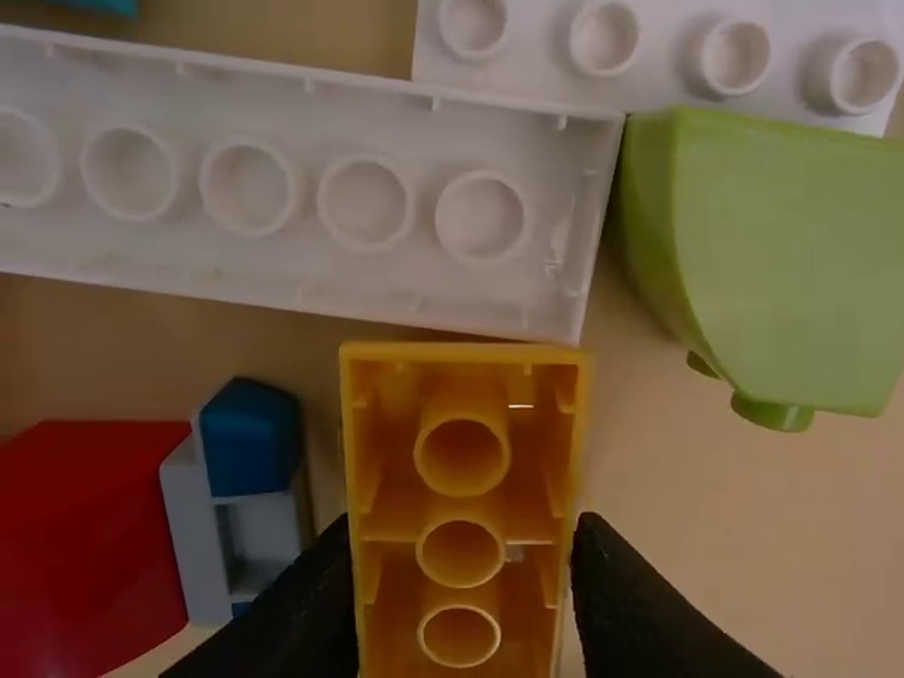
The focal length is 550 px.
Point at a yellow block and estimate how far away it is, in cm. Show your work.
Location: (462, 524)
Opposite edges: (349, 510), (572, 510)
Size in the image = 572 − 349 = 223 px
Actual size ≈ 3.2 cm
Distance from the camera = focal length × actual size ÷ size in the image = 550 × 3.2 ÷ 223 = 7.9 cm
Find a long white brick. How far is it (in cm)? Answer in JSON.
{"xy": [298, 270], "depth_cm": 8.1}
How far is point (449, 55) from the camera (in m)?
0.072
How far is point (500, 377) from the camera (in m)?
0.081
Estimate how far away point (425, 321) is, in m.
0.081
